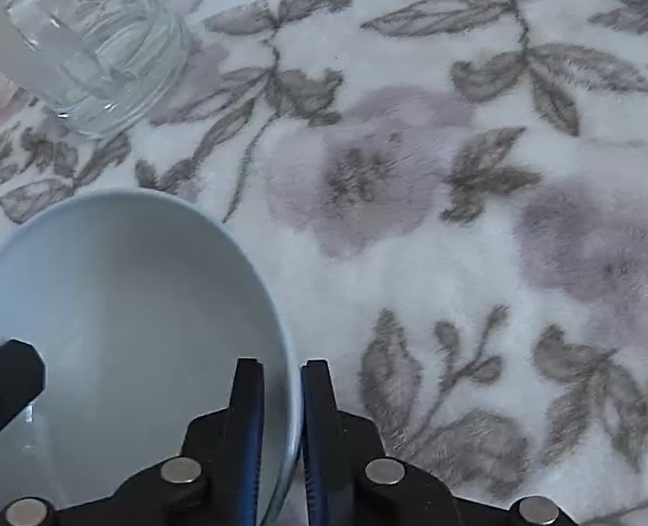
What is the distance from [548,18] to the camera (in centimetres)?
15.7

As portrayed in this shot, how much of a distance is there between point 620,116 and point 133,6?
20.1cm

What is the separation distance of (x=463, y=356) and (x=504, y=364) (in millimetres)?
11

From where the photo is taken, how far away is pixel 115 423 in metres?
0.140

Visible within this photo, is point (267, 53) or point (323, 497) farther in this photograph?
point (267, 53)

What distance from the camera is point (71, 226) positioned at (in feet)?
0.442

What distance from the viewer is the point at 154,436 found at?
13.7 cm

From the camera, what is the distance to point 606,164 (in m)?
0.129

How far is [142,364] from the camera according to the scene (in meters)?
0.141

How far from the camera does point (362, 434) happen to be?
0.093m

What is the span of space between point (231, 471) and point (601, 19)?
0.185 m

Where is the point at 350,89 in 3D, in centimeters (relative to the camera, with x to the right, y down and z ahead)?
(1.1, -6.4, 17.8)

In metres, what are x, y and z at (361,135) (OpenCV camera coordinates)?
(0.013, -0.043, 0.167)

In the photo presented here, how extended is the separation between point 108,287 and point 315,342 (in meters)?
0.065

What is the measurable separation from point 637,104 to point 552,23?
0.153 feet

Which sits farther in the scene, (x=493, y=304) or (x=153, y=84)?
(x=153, y=84)

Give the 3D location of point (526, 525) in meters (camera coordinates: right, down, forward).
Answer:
(0.032, 0.040, 0.066)

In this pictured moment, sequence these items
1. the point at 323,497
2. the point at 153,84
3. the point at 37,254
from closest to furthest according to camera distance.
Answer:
the point at 323,497
the point at 37,254
the point at 153,84

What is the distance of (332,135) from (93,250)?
0.292 ft

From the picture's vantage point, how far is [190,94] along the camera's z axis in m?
0.213

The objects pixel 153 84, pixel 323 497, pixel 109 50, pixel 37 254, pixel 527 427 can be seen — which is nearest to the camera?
pixel 323 497

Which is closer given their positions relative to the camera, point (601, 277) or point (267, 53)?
point (601, 277)

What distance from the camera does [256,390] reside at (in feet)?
0.333
